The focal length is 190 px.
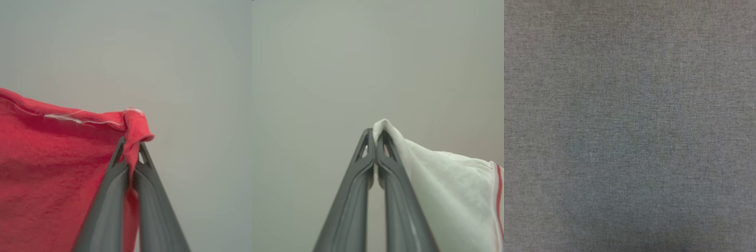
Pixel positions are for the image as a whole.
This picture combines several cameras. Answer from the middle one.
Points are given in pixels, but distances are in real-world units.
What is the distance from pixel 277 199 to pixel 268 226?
5.6 centimetres

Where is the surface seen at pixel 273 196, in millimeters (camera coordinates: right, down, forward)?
(-231, 157, 395)

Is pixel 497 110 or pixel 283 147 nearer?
pixel 497 110

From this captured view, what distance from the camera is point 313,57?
404 millimetres

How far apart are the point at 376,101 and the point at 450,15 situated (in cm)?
26.5

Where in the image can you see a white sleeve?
[451,187]

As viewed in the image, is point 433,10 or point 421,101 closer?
point 421,101

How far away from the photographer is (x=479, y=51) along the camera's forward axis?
37.5 cm

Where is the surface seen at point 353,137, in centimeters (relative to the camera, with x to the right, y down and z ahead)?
(-4.9, 2.3, 36.8)

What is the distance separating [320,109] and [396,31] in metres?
0.240

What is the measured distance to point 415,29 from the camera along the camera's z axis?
0.399 meters

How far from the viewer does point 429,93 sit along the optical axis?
0.368 metres

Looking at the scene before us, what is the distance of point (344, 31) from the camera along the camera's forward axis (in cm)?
41.7

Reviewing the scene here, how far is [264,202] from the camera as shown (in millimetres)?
391

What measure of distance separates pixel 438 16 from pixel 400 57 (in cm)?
13.9

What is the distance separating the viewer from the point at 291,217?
1.163ft

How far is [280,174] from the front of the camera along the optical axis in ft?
1.306
